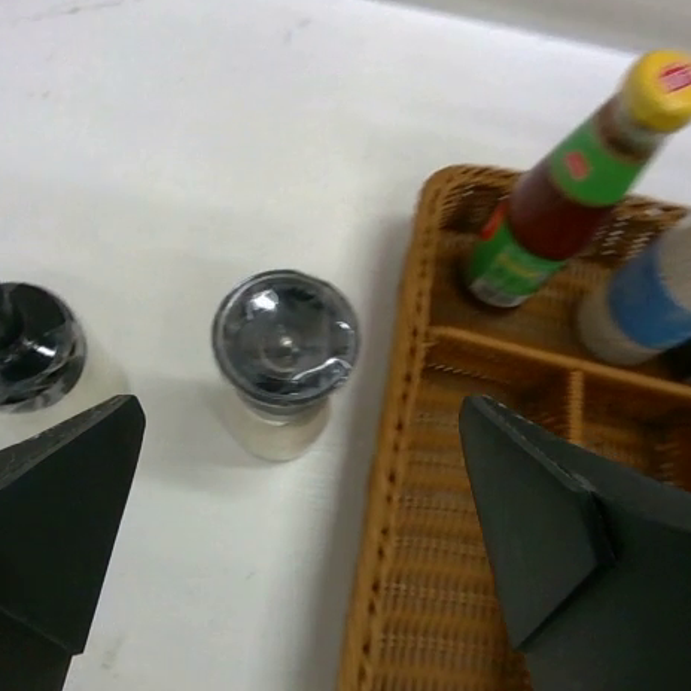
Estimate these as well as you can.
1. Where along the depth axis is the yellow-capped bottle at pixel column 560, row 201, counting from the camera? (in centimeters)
Maybe 28.8 centimeters.
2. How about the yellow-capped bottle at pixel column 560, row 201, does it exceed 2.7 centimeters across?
Yes.
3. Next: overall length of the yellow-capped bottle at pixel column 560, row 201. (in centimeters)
Estimated 17.7 centimeters.
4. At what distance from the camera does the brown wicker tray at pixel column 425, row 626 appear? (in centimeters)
It's 32.1 centimeters away.
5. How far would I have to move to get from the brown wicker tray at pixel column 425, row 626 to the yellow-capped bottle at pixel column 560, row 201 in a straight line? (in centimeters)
~23.8 centimeters
